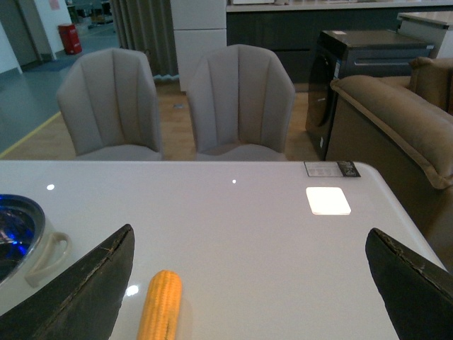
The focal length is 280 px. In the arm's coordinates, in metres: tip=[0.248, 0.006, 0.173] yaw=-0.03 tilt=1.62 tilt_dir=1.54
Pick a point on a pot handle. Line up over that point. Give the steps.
Pot handle: pixel (49, 256)
Spot straight below the gripper: below the picture
Gap right in the picture: about -0.255 m
Gap up in the picture: about 0.205 m
Picture right, in the arm's axes = (cos(yaw), sin(yaw)) = (cos(-0.03), sin(-0.03)) = (1.000, -0.030)
Picture up, in the arm's axes = (-sin(yaw), cos(yaw)) = (0.030, 1.000)
Move = gap right * picture right + gap up * picture up = -0.255 * (1.000, -0.030) + 0.205 * (0.030, 1.000) = (-0.249, 0.213) m
New position = tip + move = (0.248, 0.006) + (-0.249, 0.213) = (-0.001, 0.219) m
Length of the move = sqrt((-0.249)^2 + 0.213^2) = 0.328 m
Lined up to begin with (within 0.02 m)? 0.328 >= 0.02, so no
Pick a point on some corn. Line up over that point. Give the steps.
Corn: pixel (161, 305)
Spot straight below the gripper: below the picture
Gap right in the picture: about -0.105 m
Gap up in the picture: about 0.175 m
Picture right, in the arm's axes = (cos(yaw), sin(yaw)) = (cos(-0.03), sin(-0.03)) = (1.000, -0.030)
Picture up, in the arm's axes = (-sin(yaw), cos(yaw)) = (0.030, 1.000)
Move = gap right * picture right + gap up * picture up = -0.105 * (1.000, -0.030) + 0.175 * (0.030, 1.000) = (-0.100, 0.178) m
New position = tip + move = (0.248, 0.006) + (-0.100, 0.178) = (0.148, 0.184) m
Length of the move = sqrt((-0.100)^2 + 0.178^2) = 0.204 m
Lined up to begin with (within 0.02 m)? 0.204 >= 0.02, so no
